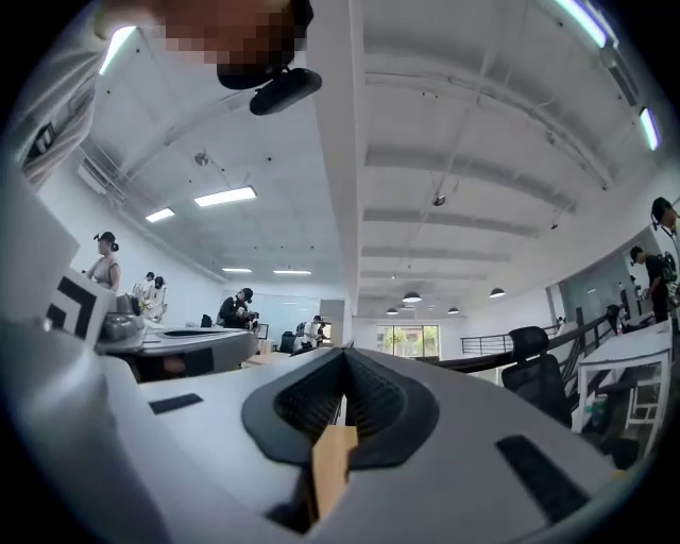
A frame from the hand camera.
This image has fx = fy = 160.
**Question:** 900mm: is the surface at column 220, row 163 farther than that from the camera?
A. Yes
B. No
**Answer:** A

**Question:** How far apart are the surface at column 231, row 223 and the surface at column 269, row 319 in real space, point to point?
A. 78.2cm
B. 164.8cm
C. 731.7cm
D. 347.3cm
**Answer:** D

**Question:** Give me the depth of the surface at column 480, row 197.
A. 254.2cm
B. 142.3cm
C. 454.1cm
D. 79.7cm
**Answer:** A

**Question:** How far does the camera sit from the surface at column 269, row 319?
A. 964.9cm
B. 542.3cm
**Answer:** B

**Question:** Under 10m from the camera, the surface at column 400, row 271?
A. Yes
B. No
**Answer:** A

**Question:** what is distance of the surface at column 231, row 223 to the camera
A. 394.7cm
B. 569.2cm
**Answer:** A

